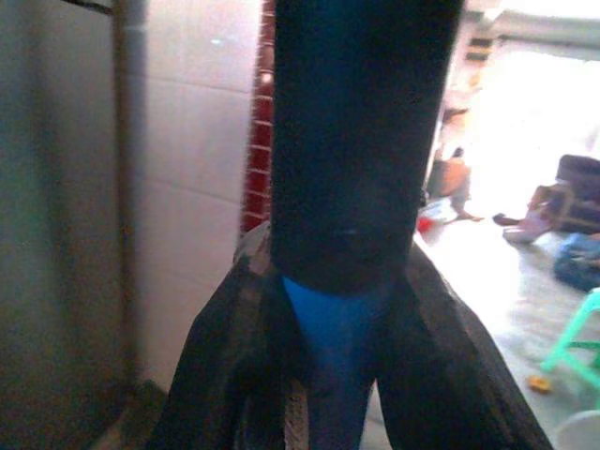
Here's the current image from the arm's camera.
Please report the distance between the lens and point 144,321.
approx. 971 mm
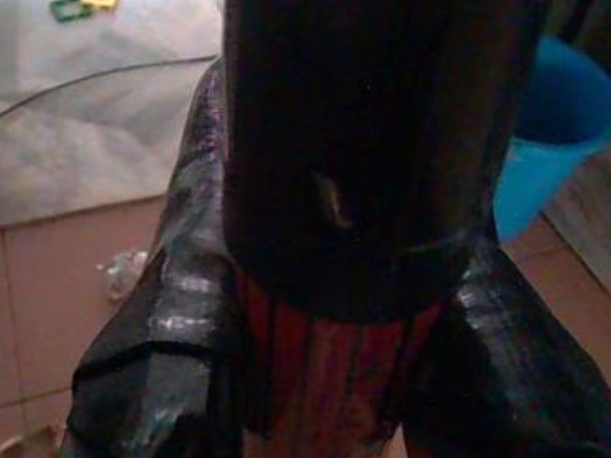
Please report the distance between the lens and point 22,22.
approx. 1256 mm
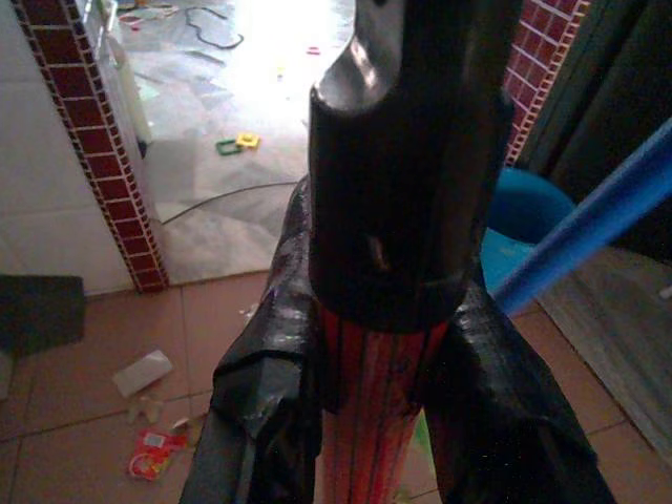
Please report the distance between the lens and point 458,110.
approx. 61 mm
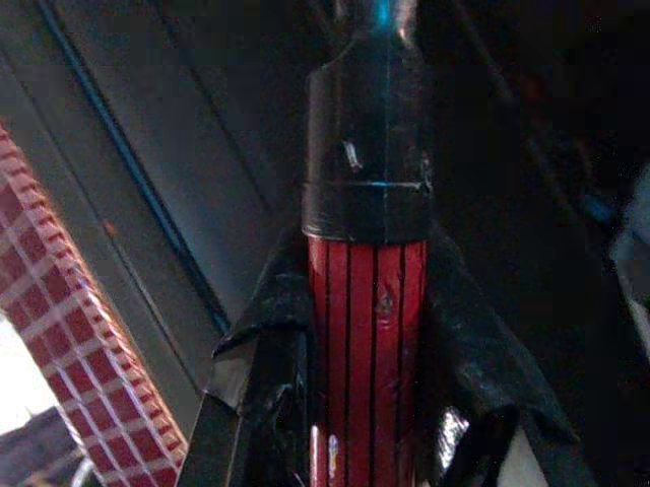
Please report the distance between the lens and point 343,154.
approx. 62 mm
